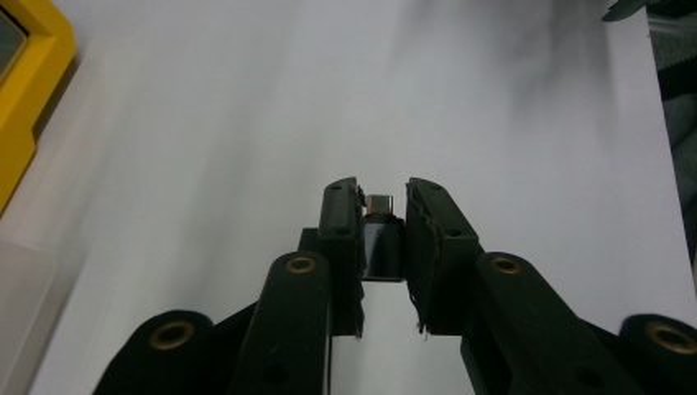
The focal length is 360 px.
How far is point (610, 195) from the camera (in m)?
0.19
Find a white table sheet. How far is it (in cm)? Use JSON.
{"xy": [245, 124], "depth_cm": 21.0}
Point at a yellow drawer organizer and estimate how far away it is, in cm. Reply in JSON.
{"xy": [25, 99], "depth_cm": 19.3}
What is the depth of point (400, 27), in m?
0.24
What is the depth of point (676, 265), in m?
0.18
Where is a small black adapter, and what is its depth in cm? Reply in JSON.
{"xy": [382, 246], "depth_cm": 9.1}
